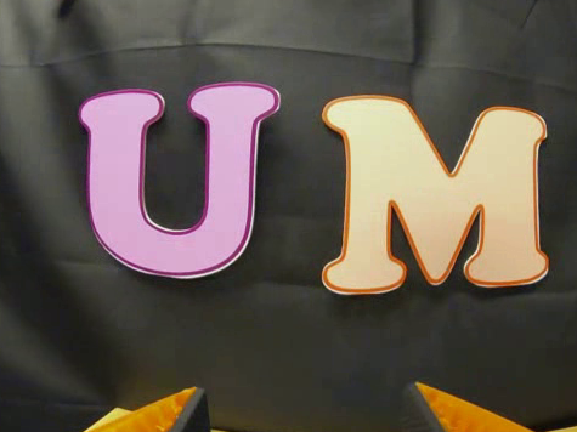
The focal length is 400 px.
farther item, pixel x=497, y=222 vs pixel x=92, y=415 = pixel x=92, y=415
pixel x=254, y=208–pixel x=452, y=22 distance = 462mm
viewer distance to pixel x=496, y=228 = 468mm
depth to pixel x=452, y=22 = 515mm
